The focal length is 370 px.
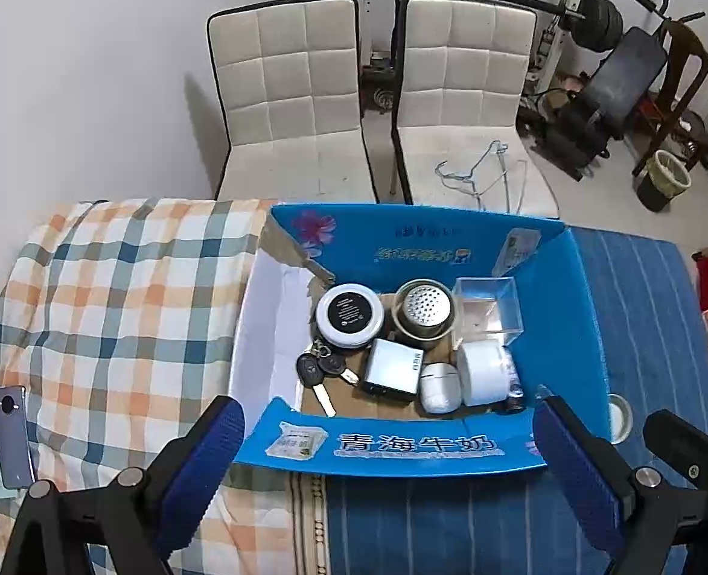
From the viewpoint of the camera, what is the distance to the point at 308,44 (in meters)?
0.812

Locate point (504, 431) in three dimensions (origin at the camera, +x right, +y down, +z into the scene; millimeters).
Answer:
(149, 145, 331)

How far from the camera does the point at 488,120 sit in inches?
40.30

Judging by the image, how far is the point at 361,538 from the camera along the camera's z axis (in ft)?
1.052

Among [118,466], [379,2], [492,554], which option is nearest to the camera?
[492,554]

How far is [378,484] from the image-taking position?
0.347 m

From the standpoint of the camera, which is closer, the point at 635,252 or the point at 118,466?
the point at 118,466

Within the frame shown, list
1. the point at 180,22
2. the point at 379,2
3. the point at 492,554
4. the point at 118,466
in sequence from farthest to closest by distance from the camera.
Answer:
the point at 379,2 > the point at 180,22 > the point at 118,466 > the point at 492,554

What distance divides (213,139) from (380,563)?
4.337 feet

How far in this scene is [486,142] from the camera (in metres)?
1.006

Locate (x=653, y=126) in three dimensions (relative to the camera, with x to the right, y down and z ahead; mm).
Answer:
(1569, -880, 1346)

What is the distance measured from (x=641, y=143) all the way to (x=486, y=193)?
177.9 cm

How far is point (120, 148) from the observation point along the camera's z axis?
707mm

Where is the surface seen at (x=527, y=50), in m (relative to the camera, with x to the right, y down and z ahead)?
(0.481, -0.685, 0.814)

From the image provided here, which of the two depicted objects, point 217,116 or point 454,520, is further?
point 217,116

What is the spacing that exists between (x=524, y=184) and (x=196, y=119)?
1.032 meters

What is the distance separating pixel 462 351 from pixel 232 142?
3.164ft

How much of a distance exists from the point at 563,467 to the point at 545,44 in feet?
7.046

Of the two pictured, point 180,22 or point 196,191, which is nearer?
point 180,22

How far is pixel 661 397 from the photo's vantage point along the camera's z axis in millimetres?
367

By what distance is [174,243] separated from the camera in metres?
0.486

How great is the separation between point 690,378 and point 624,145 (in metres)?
1.975

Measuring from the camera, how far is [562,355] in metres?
0.335
